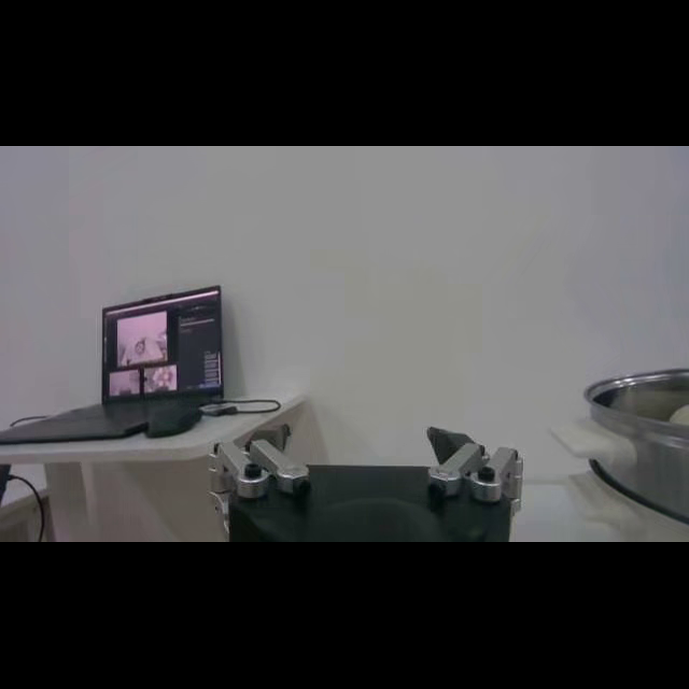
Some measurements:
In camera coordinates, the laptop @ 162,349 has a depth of 82.6 cm.
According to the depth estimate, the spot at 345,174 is 73.0 cm from the camera.
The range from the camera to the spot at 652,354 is 57.6 cm.
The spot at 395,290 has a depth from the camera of 70.6 cm.
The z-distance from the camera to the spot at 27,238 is 101.4 cm.
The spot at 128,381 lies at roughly 84.9 cm from the camera.
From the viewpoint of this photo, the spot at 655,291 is 57.3 cm away.
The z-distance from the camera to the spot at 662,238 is 56.8 cm.
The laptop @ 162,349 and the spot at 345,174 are 57.1 cm apart.
